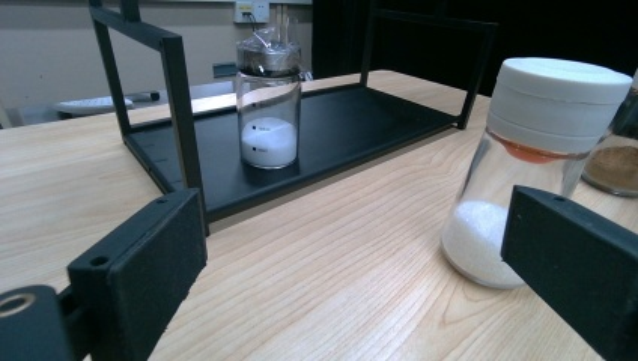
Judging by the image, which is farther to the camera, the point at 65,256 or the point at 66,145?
the point at 66,145

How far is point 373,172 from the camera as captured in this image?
15.79 inches

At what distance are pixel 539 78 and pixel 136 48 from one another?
1689 millimetres

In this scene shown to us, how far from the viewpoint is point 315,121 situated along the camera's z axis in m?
0.51

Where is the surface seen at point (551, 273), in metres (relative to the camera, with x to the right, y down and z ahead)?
(0.057, 0.023, 0.080)

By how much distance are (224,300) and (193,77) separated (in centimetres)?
169.5

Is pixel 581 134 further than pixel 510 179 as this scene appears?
No

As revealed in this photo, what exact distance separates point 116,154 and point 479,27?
0.51 meters

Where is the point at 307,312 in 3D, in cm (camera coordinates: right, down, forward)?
(-0.8, 9.2, 22.9)

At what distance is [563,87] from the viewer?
0.574ft

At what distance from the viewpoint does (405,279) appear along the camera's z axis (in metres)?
0.26

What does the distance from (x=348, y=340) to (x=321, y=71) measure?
1594 millimetres

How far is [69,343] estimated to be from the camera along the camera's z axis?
48mm

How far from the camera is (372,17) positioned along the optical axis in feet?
1.86

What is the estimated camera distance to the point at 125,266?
61mm

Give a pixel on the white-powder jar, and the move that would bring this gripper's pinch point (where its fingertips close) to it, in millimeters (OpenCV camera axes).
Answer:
(527, 164), offset (124, -18, 94)

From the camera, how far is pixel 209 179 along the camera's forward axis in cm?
34.9

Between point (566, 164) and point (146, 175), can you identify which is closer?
point (566, 164)
